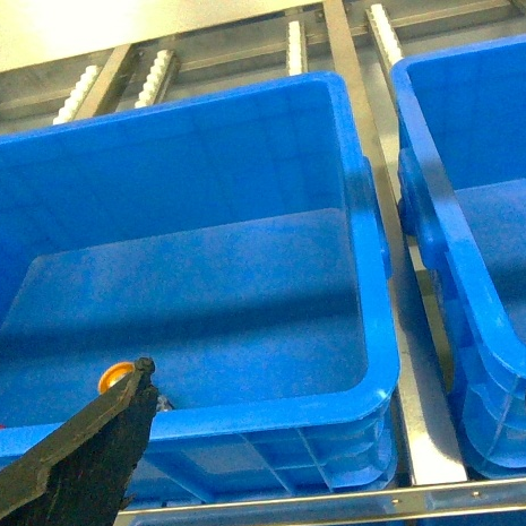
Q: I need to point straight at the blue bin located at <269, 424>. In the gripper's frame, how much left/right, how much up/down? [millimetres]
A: 23 mm left and 90 mm down
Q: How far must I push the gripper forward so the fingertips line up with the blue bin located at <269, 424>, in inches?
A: 2.8 in
